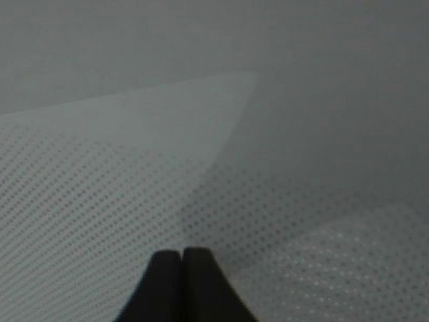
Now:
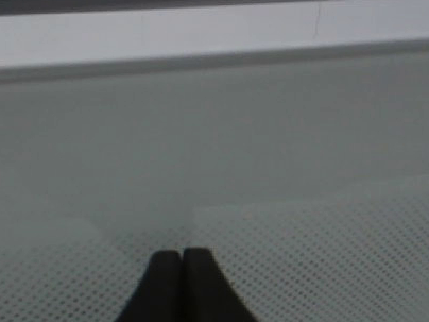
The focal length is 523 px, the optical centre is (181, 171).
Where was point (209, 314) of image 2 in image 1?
on the gripper
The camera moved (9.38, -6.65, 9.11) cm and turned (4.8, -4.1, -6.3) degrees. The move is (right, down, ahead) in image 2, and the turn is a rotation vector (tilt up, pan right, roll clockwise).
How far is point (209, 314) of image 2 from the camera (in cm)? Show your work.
Match in image 1: it moves with the camera, so can't triangulate
Depth by eye ≈ 8.9 cm
